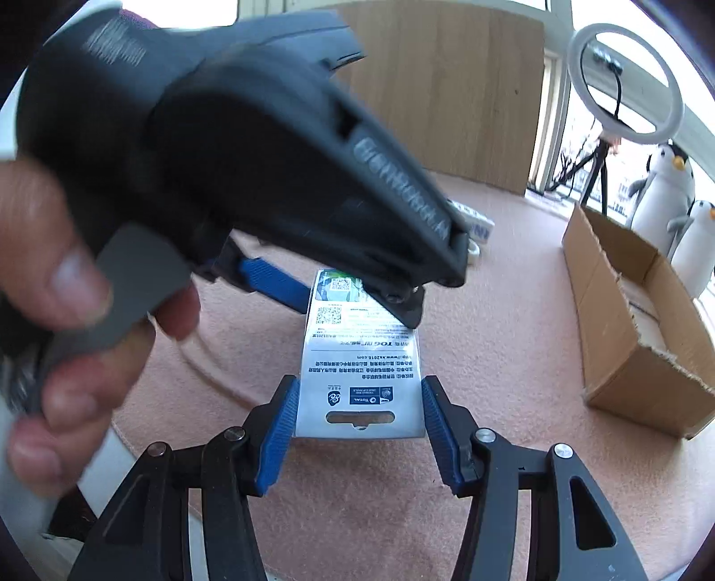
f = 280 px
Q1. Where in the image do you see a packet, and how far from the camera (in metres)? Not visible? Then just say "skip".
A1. (359, 371), 0.120 m

